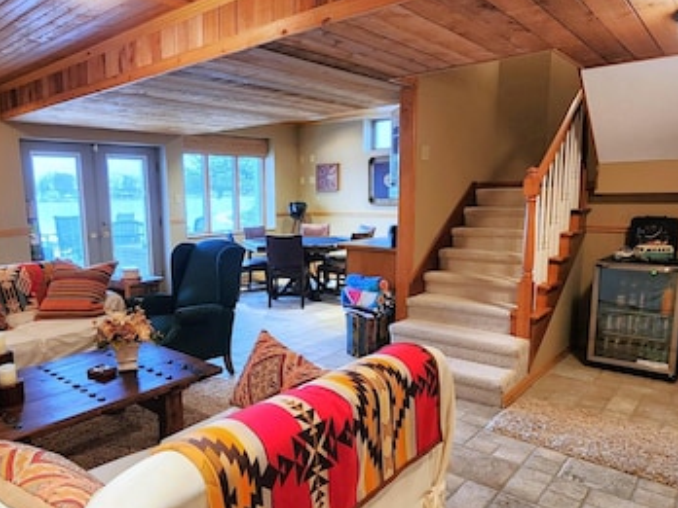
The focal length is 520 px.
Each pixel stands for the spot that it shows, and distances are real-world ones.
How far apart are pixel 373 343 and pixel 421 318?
0.44 metres

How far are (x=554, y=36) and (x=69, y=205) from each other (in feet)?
16.5

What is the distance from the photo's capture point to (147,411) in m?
3.02

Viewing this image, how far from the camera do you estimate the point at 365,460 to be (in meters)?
1.41

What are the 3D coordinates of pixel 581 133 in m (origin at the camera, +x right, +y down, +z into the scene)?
(1.81, -0.92, 4.40)

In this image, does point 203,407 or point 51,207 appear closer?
point 203,407

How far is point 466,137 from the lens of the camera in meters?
4.75

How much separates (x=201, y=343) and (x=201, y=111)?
7.04ft

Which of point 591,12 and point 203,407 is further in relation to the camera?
point 203,407

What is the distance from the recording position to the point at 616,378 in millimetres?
4033

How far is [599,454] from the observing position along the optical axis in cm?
284

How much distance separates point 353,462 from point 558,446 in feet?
6.42

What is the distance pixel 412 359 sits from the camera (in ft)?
5.52

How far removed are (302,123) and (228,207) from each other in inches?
77.3

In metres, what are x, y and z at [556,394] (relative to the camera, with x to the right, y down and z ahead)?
(1.40, 0.94, 3.68)

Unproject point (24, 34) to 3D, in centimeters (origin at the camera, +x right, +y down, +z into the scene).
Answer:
(-196, -137, 302)

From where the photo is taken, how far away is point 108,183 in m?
5.96

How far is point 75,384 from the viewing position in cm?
230

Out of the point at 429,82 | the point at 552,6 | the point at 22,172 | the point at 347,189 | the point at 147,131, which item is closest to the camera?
the point at 552,6

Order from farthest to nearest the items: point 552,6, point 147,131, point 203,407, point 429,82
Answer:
point 147,131, point 429,82, point 203,407, point 552,6

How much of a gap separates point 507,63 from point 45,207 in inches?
196

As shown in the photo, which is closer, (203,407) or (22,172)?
(203,407)

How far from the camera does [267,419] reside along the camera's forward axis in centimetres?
117
